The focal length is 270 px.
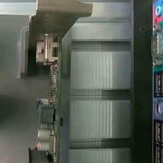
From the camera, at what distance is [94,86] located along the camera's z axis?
0.227m

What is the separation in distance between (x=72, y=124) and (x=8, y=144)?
0.179 feet

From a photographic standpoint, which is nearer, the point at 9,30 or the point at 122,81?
the point at 9,30

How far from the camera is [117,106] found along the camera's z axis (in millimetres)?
229

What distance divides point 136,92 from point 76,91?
1.79 inches

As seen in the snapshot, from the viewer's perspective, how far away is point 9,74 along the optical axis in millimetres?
207

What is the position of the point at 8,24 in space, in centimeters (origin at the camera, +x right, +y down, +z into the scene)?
(-5.8, -4.6, 21.1)

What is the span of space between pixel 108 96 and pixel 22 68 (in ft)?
0.269

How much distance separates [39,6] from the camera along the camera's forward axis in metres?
0.104

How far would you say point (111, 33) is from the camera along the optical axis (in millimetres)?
232

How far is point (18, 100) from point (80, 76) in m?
0.055

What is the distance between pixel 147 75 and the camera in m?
0.216

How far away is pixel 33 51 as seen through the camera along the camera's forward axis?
18.8 centimetres

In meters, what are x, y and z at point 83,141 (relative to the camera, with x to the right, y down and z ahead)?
(0.002, 0.050, 0.222)

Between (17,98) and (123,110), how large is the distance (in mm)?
88

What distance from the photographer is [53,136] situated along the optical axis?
14.2 centimetres

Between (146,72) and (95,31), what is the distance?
52mm

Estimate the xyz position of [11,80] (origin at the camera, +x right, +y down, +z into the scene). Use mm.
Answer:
(-55, -1, 207)

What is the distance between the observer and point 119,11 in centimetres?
23.5
